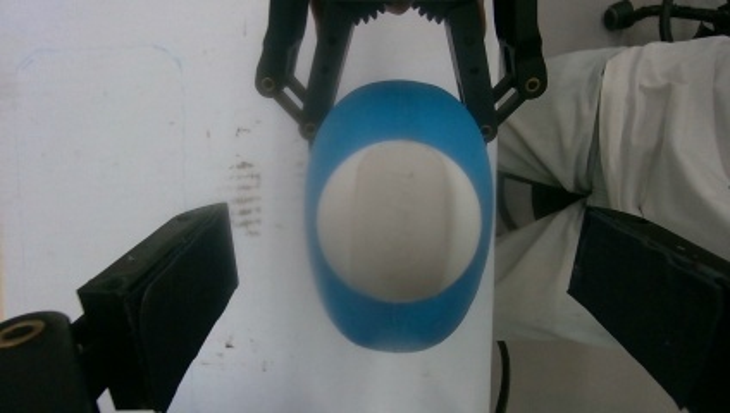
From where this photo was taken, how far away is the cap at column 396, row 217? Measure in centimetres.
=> 7.1 centimetres
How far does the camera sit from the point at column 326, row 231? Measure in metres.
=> 0.076 metres
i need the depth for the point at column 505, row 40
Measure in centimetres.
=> 13.1 centimetres
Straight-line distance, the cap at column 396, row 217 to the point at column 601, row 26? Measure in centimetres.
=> 117.5 centimetres
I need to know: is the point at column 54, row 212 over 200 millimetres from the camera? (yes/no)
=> yes
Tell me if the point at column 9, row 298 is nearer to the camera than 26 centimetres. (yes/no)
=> no
